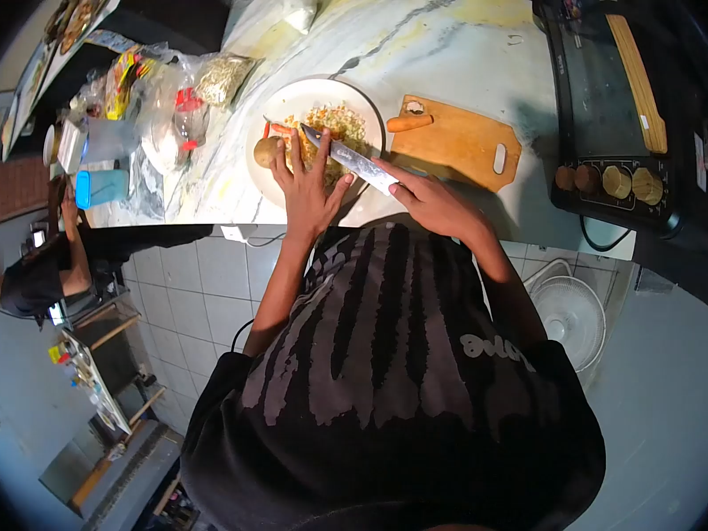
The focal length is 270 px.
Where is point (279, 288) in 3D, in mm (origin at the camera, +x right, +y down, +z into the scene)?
(-120, 37, 427)

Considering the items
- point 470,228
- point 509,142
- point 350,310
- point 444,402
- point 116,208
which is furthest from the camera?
point 116,208

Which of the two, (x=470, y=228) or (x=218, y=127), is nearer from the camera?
(x=470, y=228)

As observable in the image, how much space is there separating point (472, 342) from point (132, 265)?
100.22 inches

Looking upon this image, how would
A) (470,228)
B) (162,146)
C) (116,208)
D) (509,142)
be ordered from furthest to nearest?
(116,208) → (162,146) → (509,142) → (470,228)

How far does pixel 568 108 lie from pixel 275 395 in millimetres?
608

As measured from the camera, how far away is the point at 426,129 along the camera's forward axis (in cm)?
41.2

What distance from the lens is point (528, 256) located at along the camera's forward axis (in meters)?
1.283

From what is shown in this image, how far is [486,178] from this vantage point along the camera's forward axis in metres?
0.427

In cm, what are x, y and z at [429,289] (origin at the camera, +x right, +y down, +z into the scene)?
(8.5, 2.6, 29.7)

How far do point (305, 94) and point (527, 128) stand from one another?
0.423 m

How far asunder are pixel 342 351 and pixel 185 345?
2.316 metres

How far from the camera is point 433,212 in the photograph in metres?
0.321

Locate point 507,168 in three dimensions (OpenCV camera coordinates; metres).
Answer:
(0.279, -0.179, 0.417)

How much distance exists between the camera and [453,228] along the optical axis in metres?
0.313

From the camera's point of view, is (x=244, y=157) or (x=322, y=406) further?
(x=244, y=157)

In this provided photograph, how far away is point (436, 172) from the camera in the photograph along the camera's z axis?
438 millimetres

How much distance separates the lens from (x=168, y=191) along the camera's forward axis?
1.750ft

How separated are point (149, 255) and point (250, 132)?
192.1cm

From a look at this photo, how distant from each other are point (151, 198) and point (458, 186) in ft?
2.346

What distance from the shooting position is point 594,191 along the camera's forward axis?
10.88 inches

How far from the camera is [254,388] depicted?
20.3 cm
